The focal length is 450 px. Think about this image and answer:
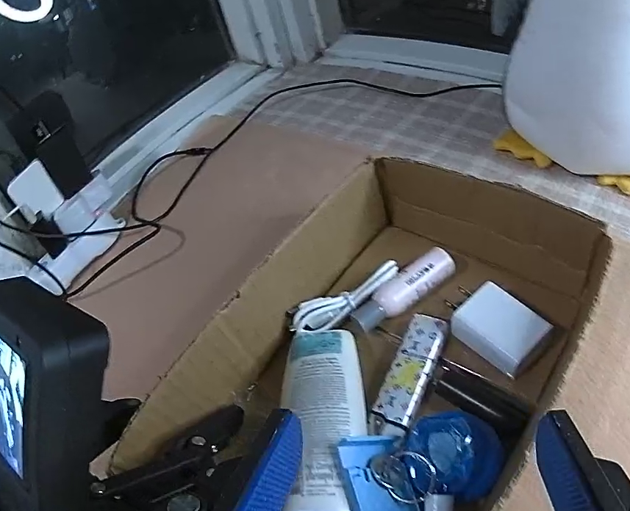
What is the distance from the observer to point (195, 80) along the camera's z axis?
57.1 cm

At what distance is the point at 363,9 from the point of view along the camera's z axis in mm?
544

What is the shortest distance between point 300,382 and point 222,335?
0.051m

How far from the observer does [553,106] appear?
29.7 cm

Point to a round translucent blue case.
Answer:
[453,451]

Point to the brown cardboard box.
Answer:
[570, 319]

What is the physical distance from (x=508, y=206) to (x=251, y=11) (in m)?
0.462

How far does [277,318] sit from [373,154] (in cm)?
19.2

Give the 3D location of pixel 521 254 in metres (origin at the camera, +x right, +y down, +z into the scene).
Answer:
(0.128, -0.002, 0.262)

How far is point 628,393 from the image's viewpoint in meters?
0.202

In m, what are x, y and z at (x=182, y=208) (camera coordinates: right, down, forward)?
(-0.131, -0.047, 0.432)

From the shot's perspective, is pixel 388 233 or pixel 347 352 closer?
pixel 347 352

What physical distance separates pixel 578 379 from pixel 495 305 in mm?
67

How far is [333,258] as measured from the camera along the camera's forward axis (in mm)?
301

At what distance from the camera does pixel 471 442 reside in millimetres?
196

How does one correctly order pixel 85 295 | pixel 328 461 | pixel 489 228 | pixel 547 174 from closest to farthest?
pixel 328 461, pixel 489 228, pixel 547 174, pixel 85 295

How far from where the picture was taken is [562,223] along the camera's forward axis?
228mm

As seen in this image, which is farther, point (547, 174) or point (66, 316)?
point (547, 174)

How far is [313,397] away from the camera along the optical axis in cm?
22.8
